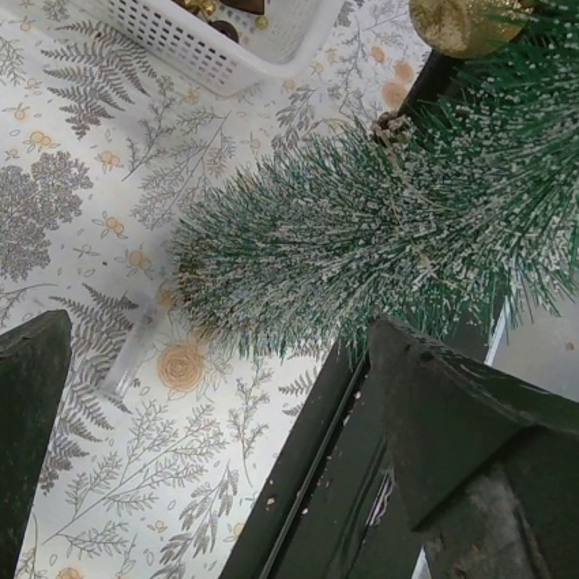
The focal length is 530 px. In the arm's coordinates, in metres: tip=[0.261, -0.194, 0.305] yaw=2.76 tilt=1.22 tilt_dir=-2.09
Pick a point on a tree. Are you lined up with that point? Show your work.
Tree: pixel (518, 177)
Going straight down, the gripper lands at: (86, 395)
Offset right in the image ≈ 0.091 m
Offset up in the image ≈ 0.049 m
Image right, in the arm's axes = (cos(yaw), sin(yaw)) = (cos(2.76), sin(2.76)) = (-0.928, 0.372)
Image up, in the arm's axes = (-sin(yaw), cos(yaw)) = (-0.372, -0.928)
Move = offset right · image right + offset up · image up = 0.091 · (-0.928, 0.372) + 0.049 · (-0.372, -0.928) = (-0.103, -0.012) m
Goal = tip + move = (0.261, -0.194) + (-0.103, -0.012) = (0.158, -0.206) m
Distance to move = √((-0.103)² + (-0.012)²) = 0.104 m
Lined up (within 0.02 m)? 0.104 ≥ 0.02, so no
